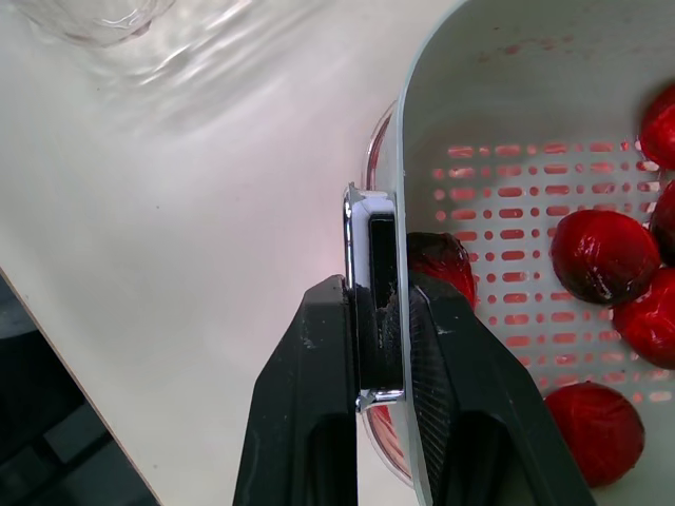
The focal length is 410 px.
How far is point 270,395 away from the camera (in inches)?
2.43

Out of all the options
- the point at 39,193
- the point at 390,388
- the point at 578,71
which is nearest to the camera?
the point at 390,388

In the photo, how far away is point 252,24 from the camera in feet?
0.67

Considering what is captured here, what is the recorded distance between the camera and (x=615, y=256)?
5.44 inches

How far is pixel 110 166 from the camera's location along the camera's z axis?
20.2 cm

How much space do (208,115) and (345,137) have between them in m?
0.07

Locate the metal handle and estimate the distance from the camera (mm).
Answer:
(371, 258), 84 mm

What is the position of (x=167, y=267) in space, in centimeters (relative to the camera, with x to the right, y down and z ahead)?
(-8.4, 0.6, 20.2)

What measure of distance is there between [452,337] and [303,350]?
25 mm

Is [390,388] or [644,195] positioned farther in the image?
[644,195]

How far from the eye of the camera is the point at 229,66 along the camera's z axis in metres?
0.20

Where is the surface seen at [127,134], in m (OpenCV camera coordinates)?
(-0.104, -0.059, 0.202)

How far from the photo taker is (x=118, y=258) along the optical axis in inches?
7.92

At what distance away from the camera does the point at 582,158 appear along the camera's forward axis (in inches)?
6.18

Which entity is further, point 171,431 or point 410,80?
point 171,431

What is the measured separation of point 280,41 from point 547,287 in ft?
0.55

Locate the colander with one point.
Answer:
[507, 104]

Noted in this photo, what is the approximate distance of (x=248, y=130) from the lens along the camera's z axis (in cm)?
20.4

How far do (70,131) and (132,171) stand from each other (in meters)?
0.04
